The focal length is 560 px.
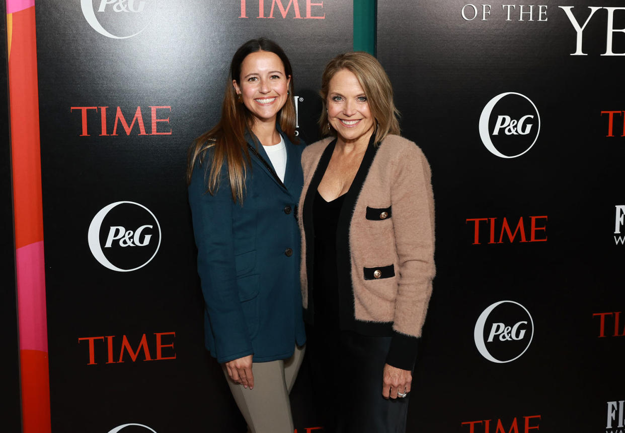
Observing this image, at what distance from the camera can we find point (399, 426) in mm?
1684

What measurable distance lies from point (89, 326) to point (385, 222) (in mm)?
1273

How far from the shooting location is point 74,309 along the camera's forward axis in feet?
7.04

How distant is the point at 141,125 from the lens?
2.12m

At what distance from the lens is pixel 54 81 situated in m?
2.04

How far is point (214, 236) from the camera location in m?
1.66

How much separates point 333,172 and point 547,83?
1.13 metres

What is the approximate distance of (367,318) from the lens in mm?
1640

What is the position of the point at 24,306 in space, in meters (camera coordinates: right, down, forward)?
(-1.12, 0.35, 2.17)

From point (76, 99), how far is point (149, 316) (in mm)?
869

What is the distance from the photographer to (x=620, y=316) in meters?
2.46

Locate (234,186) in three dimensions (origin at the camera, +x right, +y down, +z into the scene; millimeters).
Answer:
(-235, -89, 1672)

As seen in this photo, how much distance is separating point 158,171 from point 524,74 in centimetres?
153

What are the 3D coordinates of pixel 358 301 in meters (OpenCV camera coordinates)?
(0.14, 0.25, 1.65)

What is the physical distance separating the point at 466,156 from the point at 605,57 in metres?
0.72

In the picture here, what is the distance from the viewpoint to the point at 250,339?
173cm

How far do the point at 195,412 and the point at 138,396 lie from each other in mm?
237

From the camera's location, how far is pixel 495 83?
227 centimetres
